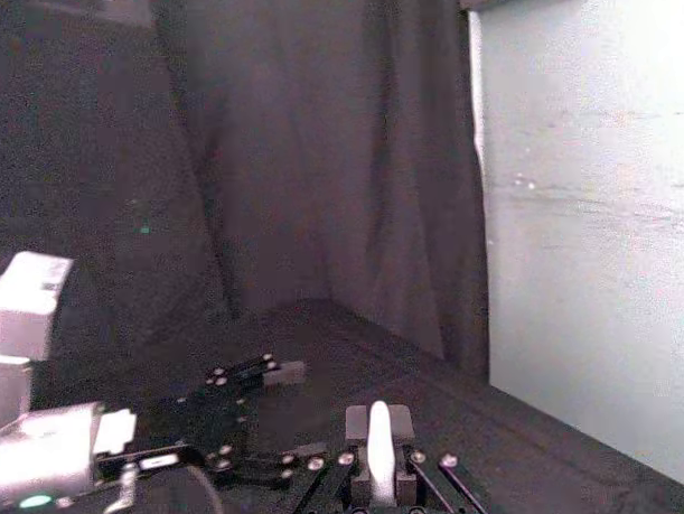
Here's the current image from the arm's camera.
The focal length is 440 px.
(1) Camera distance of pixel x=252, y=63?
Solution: 697 mm
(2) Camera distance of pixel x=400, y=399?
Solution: 511 mm
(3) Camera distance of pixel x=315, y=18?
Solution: 704 mm
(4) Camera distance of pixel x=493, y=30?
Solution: 728 mm
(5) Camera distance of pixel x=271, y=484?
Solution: 295 mm
